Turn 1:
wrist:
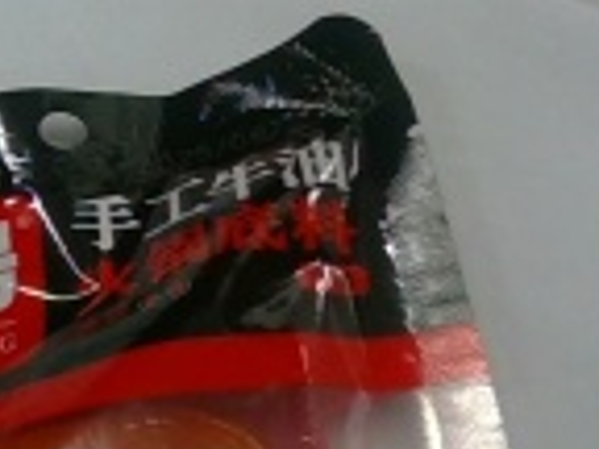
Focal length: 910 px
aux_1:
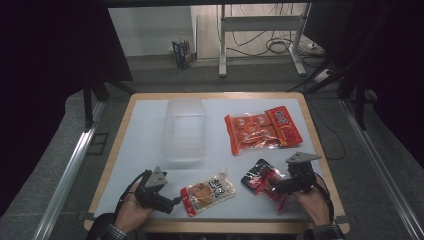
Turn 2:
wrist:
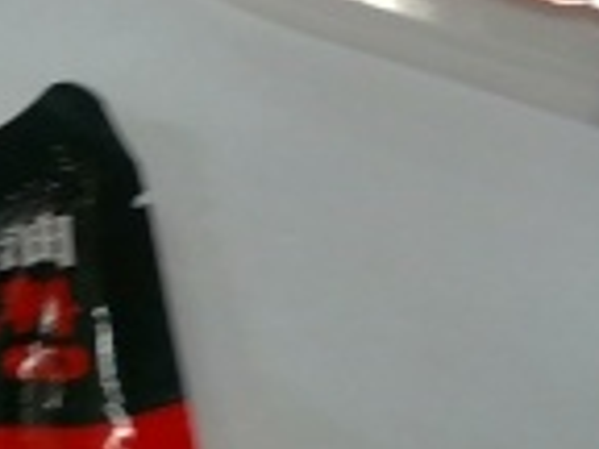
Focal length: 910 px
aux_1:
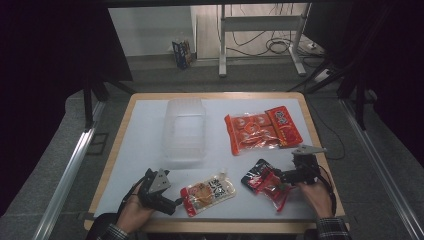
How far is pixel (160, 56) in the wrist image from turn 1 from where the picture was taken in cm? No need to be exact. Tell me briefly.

Roughly 17 centimeters.

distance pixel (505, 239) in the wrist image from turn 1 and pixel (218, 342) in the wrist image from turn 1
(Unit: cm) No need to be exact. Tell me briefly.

About 5 centimeters, straight-line.

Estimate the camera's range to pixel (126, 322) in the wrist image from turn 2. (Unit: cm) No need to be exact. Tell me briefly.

Somewhere near 13 centimeters.

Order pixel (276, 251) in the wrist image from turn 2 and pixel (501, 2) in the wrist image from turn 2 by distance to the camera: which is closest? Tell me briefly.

Pixel (276, 251) in the wrist image from turn 2 is nearer the lens.

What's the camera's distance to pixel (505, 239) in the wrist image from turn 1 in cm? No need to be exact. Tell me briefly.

It's about 15 centimeters away.

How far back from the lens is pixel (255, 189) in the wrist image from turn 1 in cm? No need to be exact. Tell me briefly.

Depth: 14 centimeters.

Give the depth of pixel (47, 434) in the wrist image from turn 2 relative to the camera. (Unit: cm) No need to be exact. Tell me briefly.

12 centimeters from the camera.

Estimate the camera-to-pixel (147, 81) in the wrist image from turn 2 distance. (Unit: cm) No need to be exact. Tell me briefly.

I'd estimate 17 centimeters.

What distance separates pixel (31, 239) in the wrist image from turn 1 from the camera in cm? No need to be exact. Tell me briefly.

14 centimeters or so.

